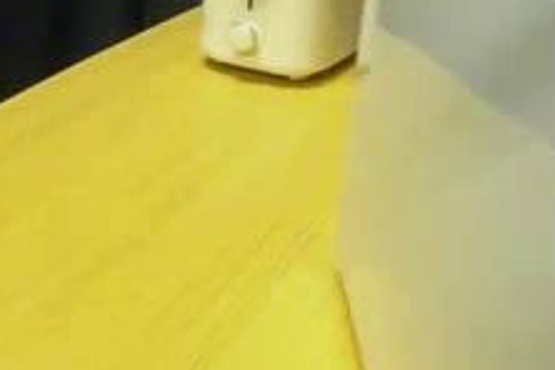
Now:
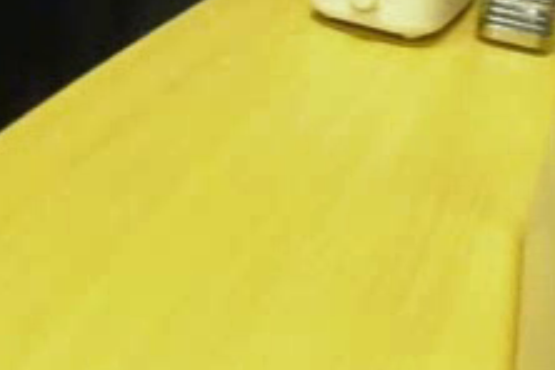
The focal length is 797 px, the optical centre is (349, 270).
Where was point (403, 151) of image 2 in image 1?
[242, 185]
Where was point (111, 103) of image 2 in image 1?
out of view
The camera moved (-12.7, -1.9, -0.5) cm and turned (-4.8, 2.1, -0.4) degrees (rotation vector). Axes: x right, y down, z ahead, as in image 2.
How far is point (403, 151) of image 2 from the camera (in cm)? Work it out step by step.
Same point in image 1: (242, 185)
Lens distortion: too large to triangulate
Depth by eye ≈ 52.4 cm
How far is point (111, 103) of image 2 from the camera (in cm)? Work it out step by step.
Same point in image 1: out of view, so can't triangulate
Depth by eye ≈ 51.6 cm
